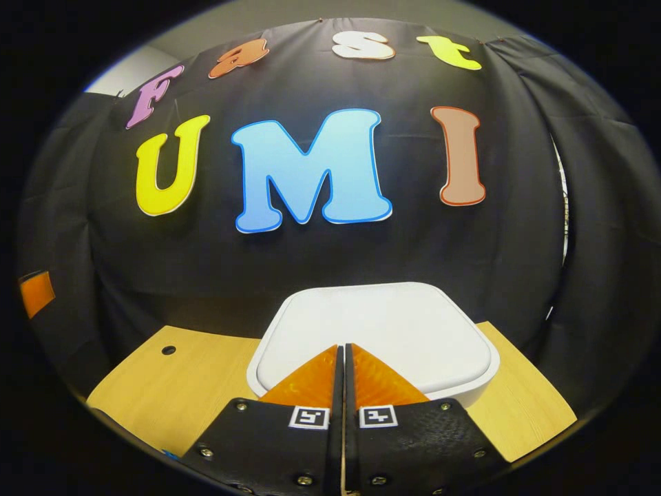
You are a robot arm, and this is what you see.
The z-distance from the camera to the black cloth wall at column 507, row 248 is 45.9 cm.
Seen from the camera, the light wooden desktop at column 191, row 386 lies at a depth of 34.4 cm.
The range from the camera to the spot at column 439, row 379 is 10.8 cm.
